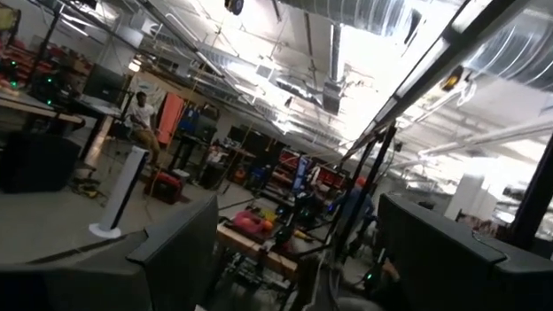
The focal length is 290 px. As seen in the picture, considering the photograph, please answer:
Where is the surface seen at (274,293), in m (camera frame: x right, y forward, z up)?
(-0.022, 2.841, -1.380)

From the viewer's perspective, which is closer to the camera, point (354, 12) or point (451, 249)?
point (451, 249)

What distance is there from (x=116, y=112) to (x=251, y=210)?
2720 mm

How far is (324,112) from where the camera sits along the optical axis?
5747 millimetres

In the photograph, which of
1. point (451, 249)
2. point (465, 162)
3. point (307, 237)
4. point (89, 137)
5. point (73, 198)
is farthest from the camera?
point (465, 162)

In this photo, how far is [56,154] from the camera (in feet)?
9.907

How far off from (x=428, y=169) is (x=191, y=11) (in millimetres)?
5082

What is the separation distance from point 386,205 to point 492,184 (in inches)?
204.61

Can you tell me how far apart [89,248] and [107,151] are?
2922 mm

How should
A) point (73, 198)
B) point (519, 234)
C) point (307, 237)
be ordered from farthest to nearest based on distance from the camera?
1. point (73, 198)
2. point (307, 237)
3. point (519, 234)

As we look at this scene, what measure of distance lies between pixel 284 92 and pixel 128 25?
10.494 feet

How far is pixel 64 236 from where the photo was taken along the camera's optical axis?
251.5 centimetres

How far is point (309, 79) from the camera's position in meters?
5.405

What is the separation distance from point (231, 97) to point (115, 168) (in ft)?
8.427

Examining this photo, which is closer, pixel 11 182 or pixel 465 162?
pixel 11 182

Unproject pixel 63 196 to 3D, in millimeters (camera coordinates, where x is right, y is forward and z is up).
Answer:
(-2410, 3199, -461)

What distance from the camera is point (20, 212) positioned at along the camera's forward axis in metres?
2.569

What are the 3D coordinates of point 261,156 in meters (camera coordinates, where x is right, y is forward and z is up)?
(-0.296, 5.804, -0.018)

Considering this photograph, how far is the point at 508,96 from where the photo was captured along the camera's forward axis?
323.2 centimetres

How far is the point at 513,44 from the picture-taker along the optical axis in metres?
2.043

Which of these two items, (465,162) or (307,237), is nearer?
(307,237)

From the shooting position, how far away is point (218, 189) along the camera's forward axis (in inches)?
229.40

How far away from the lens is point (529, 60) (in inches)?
81.03
